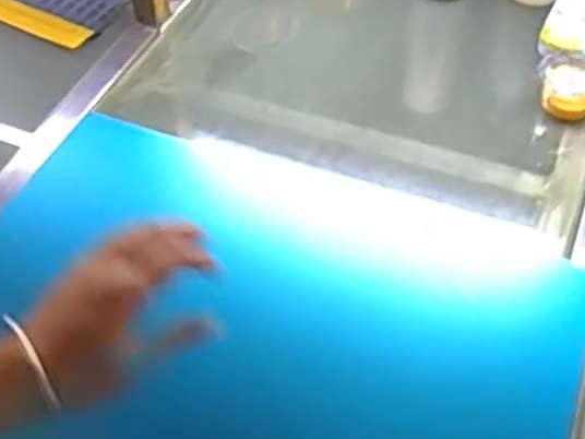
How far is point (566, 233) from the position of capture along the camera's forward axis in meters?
0.703

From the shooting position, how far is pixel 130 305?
1.500ft

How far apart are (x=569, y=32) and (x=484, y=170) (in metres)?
0.201

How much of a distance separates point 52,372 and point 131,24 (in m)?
0.494

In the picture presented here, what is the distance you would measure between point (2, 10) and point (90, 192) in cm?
23.8

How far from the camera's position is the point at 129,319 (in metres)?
0.455

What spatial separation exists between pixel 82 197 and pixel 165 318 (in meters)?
0.356

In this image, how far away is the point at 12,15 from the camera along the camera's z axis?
0.853 m

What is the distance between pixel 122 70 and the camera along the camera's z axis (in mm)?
791

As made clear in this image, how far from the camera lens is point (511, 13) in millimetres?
902

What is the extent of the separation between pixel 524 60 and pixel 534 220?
29.4 centimetres

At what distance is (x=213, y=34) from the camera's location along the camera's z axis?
2.895 ft

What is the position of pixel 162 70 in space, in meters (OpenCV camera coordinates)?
(-0.134, -0.153, 0.812)

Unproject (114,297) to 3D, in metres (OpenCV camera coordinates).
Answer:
(-0.101, 0.044, 0.457)

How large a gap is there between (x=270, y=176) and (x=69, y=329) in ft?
1.626

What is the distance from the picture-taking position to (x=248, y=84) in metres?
0.803

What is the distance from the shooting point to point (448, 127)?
100.6 cm

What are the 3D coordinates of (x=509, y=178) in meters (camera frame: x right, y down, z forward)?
(0.198, -0.038, 0.731)
